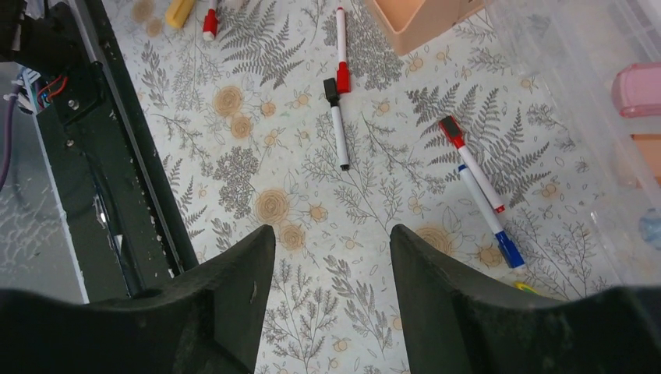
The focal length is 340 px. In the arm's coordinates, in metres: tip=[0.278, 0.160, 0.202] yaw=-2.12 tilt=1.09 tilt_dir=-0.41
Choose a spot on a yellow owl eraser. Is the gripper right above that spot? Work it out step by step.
Yellow owl eraser: pixel (175, 22)
Spot straight below the gripper: (385, 246)
Gap right in the image ~ -0.264 m
Gap up in the image ~ 0.295 m
Image right, in the arm's axes = (cos(yaw), sin(yaw)) = (cos(-2.12), sin(-2.12)) = (-0.522, -0.853)
Image up, in the arm's axes = (-sin(yaw), cos(yaw)) = (0.853, -0.522)
Move = gap right * image right + gap up * image up = -0.264 * (-0.522, -0.853) + 0.295 * (0.853, -0.522) = (0.389, 0.071) m
New position = tip + move = (0.278, 0.160) + (0.389, 0.071) = (0.667, 0.231) m
Length of the move = sqrt(0.389**2 + 0.071**2) = 0.395 m
Lined up (within 0.02 m)? 0.395 >= 0.02, so no
